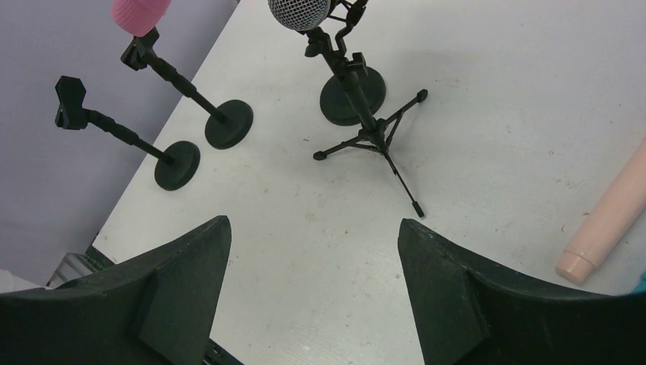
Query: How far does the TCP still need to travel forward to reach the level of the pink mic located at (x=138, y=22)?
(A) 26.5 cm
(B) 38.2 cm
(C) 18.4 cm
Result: A
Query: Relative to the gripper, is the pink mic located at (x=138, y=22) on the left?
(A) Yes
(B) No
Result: A
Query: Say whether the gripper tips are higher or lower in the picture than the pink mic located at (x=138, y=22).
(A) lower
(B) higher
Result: A
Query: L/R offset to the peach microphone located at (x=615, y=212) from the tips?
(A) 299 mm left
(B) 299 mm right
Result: B
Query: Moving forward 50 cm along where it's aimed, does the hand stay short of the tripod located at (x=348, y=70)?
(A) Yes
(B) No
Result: B
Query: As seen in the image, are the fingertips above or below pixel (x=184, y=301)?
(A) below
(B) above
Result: B
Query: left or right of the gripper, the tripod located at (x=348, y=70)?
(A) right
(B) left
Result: A
